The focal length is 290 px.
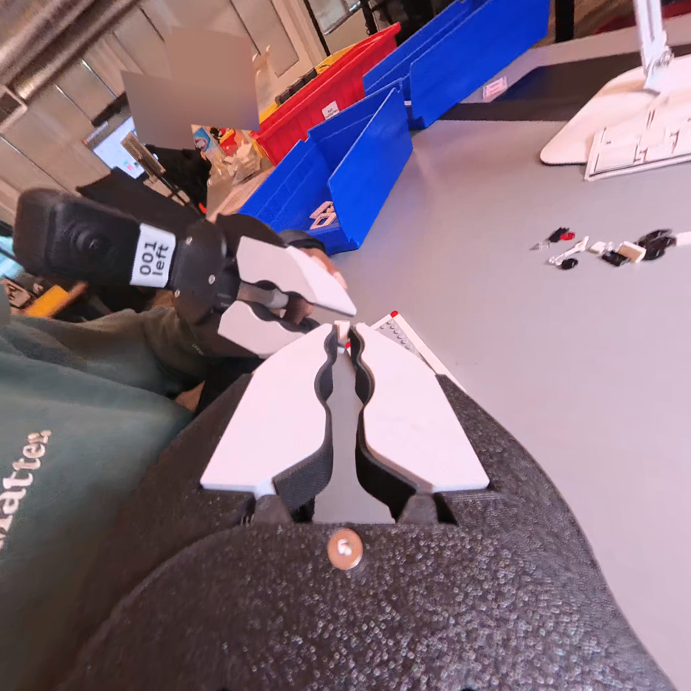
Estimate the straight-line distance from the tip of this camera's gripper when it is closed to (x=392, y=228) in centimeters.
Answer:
31.2

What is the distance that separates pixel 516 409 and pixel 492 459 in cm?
14.9

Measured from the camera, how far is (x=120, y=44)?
4184 mm

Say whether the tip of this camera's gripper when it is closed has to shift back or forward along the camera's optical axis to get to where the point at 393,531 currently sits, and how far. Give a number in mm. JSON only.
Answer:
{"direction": "back", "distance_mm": 92}

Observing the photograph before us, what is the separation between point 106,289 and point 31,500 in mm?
3437

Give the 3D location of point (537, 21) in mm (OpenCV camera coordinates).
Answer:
(336, -567, 508)

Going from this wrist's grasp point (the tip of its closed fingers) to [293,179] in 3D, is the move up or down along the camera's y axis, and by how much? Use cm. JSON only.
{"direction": "up", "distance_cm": 31.0}

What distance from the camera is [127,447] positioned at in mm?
243

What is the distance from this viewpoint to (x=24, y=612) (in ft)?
0.48

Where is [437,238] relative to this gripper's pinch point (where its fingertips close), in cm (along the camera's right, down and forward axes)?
(10.9, -11.8, 19.8)

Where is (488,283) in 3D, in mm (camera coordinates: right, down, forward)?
(132, -58, 268)

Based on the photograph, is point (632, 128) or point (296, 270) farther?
point (632, 128)

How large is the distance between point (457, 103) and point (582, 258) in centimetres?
49.8

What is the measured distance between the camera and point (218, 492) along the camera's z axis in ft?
0.20

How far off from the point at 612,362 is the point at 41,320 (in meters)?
0.49

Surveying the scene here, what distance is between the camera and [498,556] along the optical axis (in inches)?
1.92

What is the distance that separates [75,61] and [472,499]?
6863mm

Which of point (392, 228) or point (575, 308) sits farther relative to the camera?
point (392, 228)

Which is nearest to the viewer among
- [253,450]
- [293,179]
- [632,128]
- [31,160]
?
[253,450]

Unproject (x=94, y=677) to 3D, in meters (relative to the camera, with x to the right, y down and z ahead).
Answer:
(-0.032, 0.043, 0.037)

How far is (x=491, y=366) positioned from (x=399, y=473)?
183 mm

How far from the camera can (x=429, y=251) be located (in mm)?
336

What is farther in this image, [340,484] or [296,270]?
[340,484]

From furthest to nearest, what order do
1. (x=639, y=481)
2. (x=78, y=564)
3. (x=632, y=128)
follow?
1. (x=632, y=128)
2. (x=78, y=564)
3. (x=639, y=481)

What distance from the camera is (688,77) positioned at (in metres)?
0.28

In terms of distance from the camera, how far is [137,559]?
0.05m

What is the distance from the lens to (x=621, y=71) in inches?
13.99
